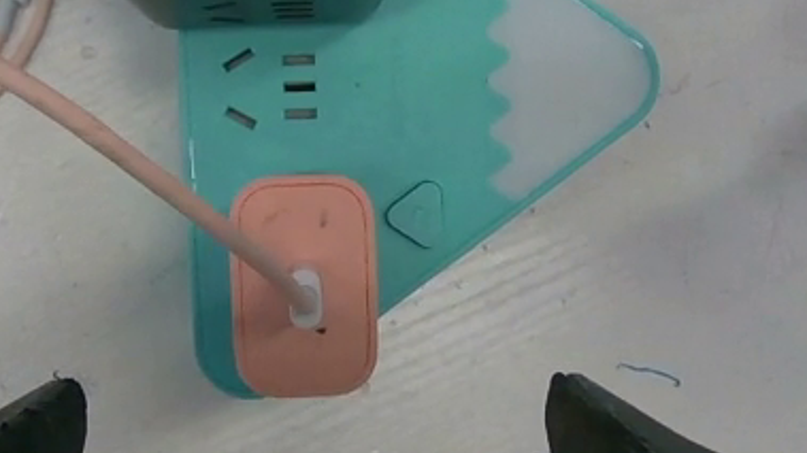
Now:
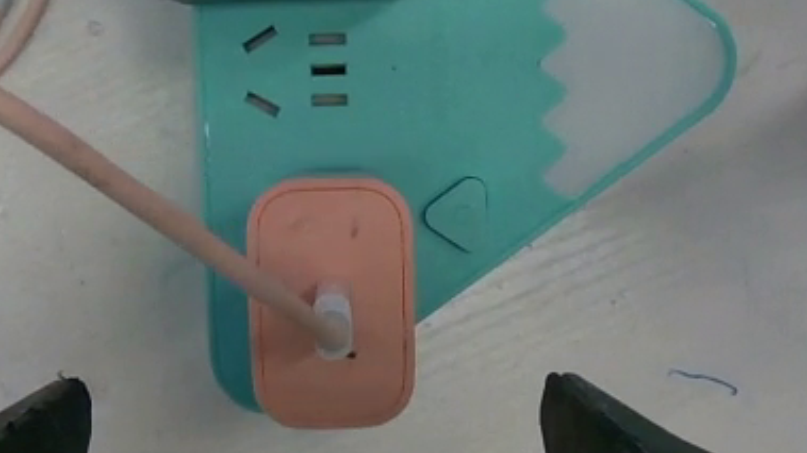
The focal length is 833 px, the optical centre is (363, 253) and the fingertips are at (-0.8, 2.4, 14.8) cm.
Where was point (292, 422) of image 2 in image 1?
[270, 390]
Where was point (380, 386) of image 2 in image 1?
[346, 358]
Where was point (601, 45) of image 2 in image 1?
[541, 64]
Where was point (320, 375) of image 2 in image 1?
[294, 350]
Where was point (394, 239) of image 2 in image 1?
[358, 227]
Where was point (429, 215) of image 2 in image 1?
[390, 215]
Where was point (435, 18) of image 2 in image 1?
[393, 40]
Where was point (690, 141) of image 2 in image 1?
[626, 152]
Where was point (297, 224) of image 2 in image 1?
[273, 216]
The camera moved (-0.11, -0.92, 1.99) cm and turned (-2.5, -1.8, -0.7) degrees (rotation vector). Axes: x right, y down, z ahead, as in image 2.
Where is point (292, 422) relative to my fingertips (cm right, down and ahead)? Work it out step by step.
Same point in image 1: (270, 390)
Lens distortion: small
With the camera's turn undone = (270, 390) rotated by (2.5, 1.8, 0.7) degrees = (295, 352)
Shift in y = 352 - 422 = -70 px
Pixels from centre = 352 - 253 = 99 px
Depth = (focal length · move down - pixels from centre · move ahead) / shift = (833 · (-0.92) - 99 · 1.99) / (-70) = (-766.36 - 197.01) / (-70) = -963.37 / (-70) = 13.8 cm
Right of the camera = (x - centre x) · depth / focal length = (292 - 363) · 13.8 / 833 = -1.2 cm
Down from the camera = (y - centre y) · depth / focal length = (422 - 253) · 13.8 / 833 = 2.8 cm
From the fingertips = (right, down, depth) - fingertips = (-1.2, 2.8, 13.8) - (-0.8, 2.4, 14.8) = (-0.4, 0.4, -1.0) cm
Between the fingers? yes
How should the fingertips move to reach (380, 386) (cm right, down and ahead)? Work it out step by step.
Same point in image 1: (346, 358)
Lens distortion: small
With the camera's turn undone = (346, 358) rotated by (2.5, 1.8, 0.7) degrees = (371, 321)
Shift in y = 321 - 386 = -65 px
Pixels from centre = 321 - 253 = 68 px
Depth = (focal length · move down - pixels from centre · move ahead) / shift = (833 · (-0.92) - 68 · 1.99) / (-65) = (-766.36 - 135.32) / (-65) = -901.68 / (-65) = 13.9 cm
Right of the camera = (x - centre x) · depth / focal length = (380 - 363) · 13.9 / 833 = 0.3 cm
Down from the camera = (y - centre y) · depth / focal length = (386 - 253) · 13.9 / 833 = 2.2 cm
From the fingertips = (right, down, depth) - fingertips = (0.3, 2.2, 13.9) - (-0.8, 2.4, 14.8) = (1.1, -0.2, -0.9) cm
Between the fingers? yes
